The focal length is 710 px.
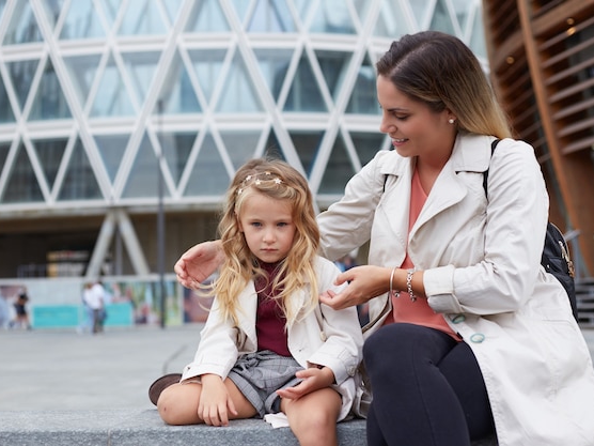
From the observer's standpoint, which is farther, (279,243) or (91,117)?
(91,117)

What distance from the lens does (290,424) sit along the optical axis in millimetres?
2728

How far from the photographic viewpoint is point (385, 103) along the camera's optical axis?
269cm

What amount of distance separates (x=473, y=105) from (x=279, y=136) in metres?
27.9

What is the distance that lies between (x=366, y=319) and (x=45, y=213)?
29682 mm

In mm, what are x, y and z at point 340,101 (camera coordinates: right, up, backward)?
(1898, 5346, -31313)

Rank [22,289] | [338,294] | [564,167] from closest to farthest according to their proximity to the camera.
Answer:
[338,294]
[564,167]
[22,289]

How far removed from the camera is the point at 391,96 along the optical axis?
2.67 meters

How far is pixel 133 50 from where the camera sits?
99.1 feet

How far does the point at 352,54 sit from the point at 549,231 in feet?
97.7

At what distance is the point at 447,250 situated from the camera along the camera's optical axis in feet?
8.85

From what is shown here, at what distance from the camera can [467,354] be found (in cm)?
250

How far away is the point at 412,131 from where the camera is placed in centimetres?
273

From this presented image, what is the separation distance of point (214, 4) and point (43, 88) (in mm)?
8306

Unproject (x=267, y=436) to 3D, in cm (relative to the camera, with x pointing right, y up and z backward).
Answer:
(-11, -83, -278)

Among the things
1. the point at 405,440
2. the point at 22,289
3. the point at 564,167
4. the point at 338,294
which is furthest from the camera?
the point at 22,289

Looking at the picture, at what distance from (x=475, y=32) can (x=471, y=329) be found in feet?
116

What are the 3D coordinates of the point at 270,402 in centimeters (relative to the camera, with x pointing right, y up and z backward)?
(-11, -74, -295)

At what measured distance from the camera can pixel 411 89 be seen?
264cm

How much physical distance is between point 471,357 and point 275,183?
1094 millimetres

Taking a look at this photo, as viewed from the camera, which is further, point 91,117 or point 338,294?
point 91,117

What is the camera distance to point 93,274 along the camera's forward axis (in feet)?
101
